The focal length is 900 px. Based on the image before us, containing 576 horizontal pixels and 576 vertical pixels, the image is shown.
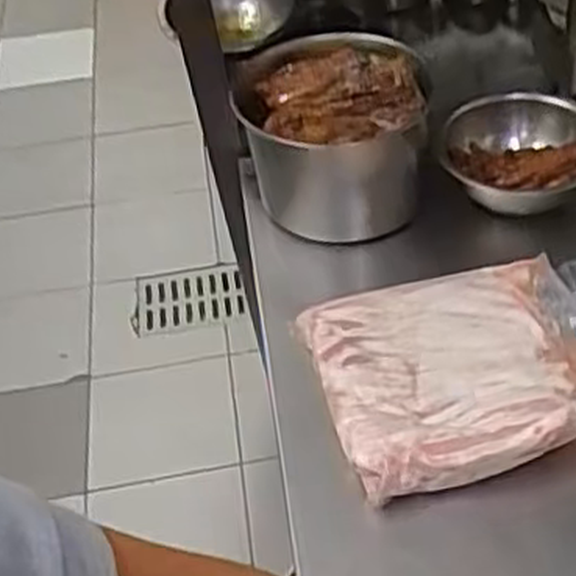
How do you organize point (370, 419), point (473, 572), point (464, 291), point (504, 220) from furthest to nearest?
1. point (504, 220)
2. point (464, 291)
3. point (370, 419)
4. point (473, 572)

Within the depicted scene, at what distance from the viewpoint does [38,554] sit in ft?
1.02

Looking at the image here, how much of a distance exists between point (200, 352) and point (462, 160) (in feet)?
4.25

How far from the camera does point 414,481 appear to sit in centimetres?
67.2

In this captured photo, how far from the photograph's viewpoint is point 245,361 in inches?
82.59

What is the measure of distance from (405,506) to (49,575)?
1.388 feet

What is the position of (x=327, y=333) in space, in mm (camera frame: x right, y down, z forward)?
(36, 41, 808)

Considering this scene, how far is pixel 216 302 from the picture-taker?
89.57 inches

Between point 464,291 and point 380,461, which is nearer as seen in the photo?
point 380,461

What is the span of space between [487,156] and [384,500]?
1.448 feet

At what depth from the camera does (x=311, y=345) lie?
2.670 feet

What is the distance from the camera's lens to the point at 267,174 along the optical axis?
941 millimetres

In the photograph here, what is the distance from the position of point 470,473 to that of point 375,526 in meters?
0.09

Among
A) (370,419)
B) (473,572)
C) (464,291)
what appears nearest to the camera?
(473,572)

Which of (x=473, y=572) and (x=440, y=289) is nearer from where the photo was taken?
(x=473, y=572)

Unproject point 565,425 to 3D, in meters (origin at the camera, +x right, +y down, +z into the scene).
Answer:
(0.214, 0.105, 0.664)

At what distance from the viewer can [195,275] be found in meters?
2.37

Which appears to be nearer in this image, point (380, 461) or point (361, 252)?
point (380, 461)

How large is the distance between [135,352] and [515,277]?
1512mm

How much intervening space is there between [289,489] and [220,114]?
0.50 metres

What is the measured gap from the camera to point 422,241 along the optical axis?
0.96 metres

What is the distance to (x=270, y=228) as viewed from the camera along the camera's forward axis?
99.8cm

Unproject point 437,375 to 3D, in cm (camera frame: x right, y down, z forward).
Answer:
(12.9, 7.5, 76.0)
